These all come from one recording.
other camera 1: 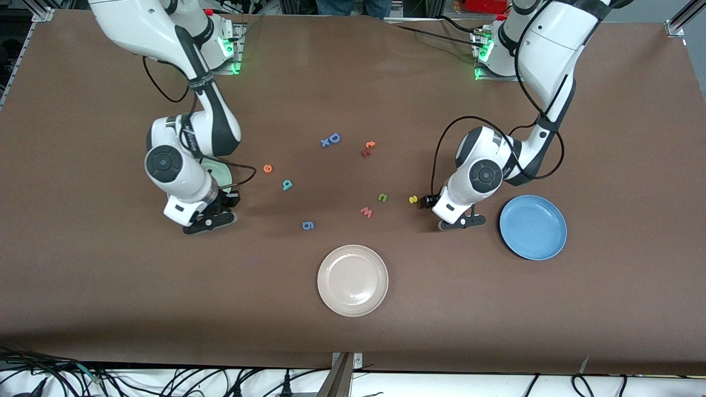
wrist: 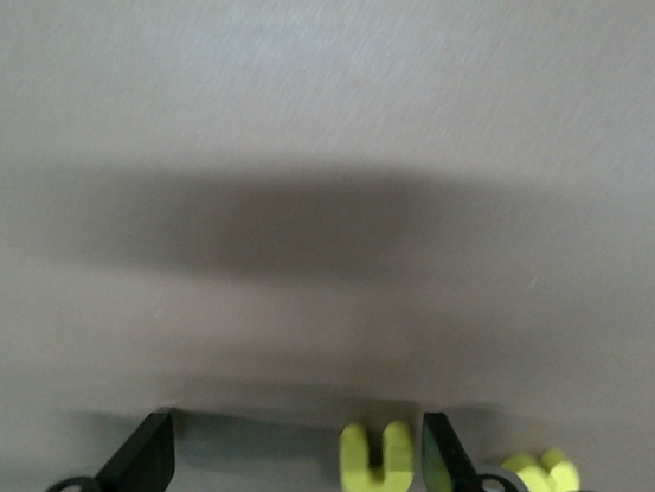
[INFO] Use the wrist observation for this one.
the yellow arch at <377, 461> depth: 15.2 cm
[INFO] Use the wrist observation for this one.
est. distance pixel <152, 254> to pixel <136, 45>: 5.6 cm
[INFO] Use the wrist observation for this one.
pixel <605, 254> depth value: 13.7 cm
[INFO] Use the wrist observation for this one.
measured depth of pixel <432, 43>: 12.2 cm
